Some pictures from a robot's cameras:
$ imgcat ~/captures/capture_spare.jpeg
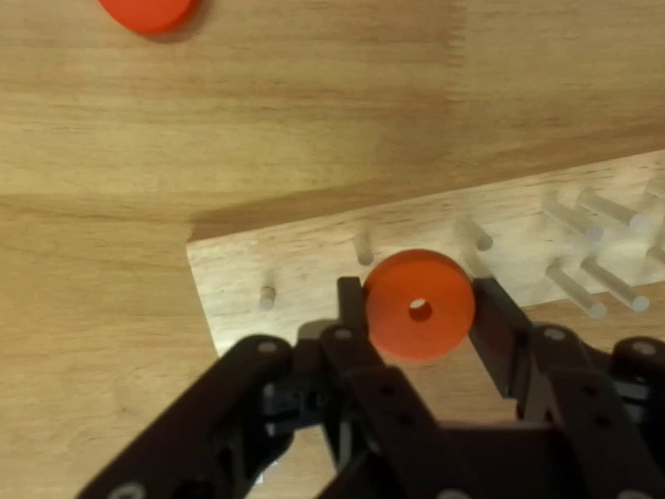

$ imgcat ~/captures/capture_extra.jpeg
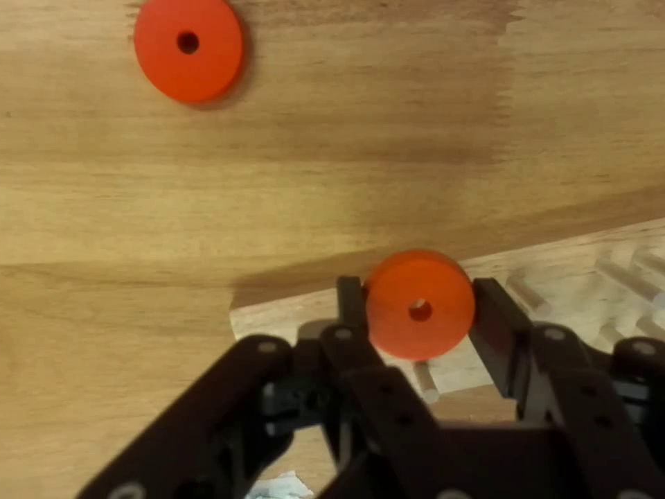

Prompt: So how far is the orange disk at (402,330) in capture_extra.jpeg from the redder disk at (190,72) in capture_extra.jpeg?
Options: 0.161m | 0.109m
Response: 0.109m

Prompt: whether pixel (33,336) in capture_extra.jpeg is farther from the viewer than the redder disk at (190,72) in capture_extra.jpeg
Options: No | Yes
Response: Yes

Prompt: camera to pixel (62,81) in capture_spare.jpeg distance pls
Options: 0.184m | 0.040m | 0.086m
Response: 0.184m

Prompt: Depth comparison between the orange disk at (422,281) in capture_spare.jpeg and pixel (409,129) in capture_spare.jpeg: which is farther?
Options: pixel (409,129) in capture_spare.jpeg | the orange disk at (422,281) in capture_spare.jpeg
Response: pixel (409,129) in capture_spare.jpeg

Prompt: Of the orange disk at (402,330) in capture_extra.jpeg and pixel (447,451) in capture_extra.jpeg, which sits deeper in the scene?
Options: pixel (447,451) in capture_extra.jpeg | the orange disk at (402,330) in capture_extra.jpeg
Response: the orange disk at (402,330) in capture_extra.jpeg

